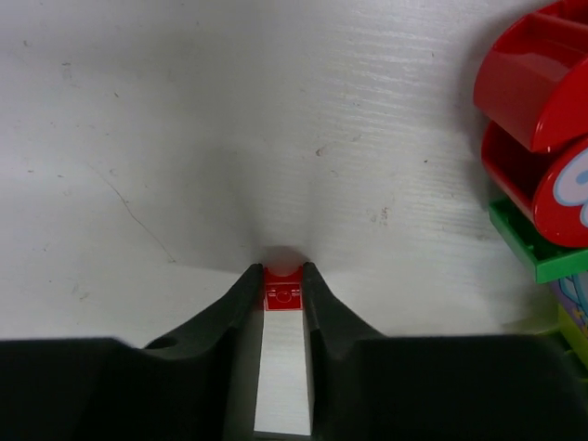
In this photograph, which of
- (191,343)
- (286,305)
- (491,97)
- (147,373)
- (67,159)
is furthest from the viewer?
(286,305)

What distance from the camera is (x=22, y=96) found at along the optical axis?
11.7 centimetres

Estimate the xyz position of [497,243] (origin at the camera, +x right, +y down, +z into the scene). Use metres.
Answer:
(0.081, 0.009, 0.144)

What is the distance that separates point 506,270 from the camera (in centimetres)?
15.1

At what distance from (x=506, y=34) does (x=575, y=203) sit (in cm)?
4.7

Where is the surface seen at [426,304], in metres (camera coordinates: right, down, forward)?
(0.059, 0.037, 0.161)

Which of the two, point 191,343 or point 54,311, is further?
point 54,311

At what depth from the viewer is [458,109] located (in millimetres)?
118

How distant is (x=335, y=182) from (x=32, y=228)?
119mm

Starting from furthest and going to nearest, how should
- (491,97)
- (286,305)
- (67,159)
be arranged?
(286,305), (67,159), (491,97)

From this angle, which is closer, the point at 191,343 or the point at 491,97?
the point at 191,343

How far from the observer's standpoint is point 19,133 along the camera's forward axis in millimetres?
124

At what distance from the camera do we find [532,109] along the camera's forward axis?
80 millimetres

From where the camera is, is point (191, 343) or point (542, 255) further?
point (542, 255)

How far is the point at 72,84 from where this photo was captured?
4.54 inches

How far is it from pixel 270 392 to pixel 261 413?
0.070 feet

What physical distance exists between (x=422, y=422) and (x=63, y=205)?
0.484 ft

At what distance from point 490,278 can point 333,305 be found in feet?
0.302

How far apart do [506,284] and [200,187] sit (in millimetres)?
133

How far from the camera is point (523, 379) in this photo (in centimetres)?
3.1

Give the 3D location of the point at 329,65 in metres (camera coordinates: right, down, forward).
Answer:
(0.011, -0.047, 0.111)

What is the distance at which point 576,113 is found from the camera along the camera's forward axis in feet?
0.254

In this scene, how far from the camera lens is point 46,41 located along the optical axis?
109mm
